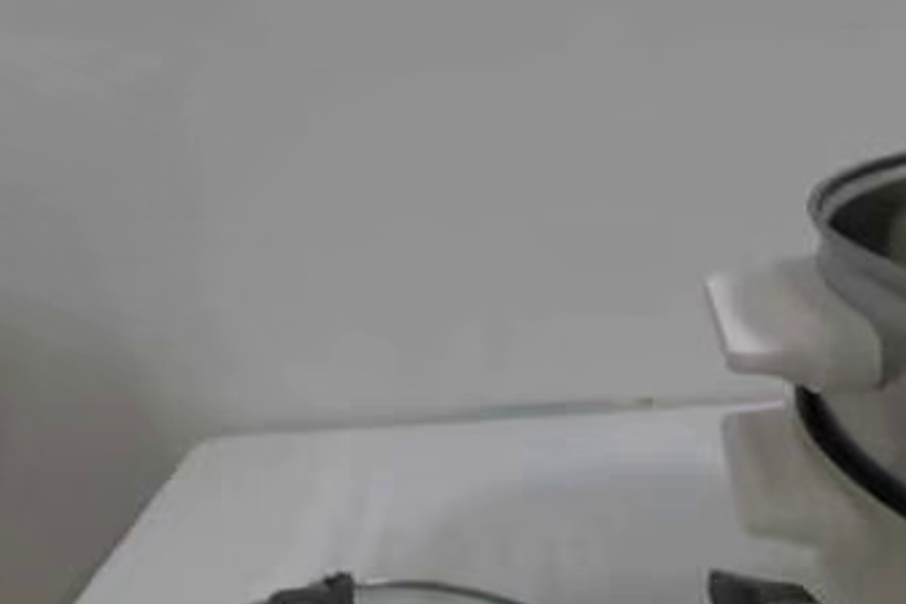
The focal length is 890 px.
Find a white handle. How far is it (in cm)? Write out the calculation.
Position in the image: (794, 335)
Edges: (715, 323), (872, 323)
Span in pixels = 872 − 715 = 157 px
Physical span ≈ 4.9 cm
Depth = focal length × physical span / span in pixels = 890 × 4.9 / 157 = 27.8 cm
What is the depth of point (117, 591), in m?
0.526
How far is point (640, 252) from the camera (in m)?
0.645
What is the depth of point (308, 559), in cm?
53.7
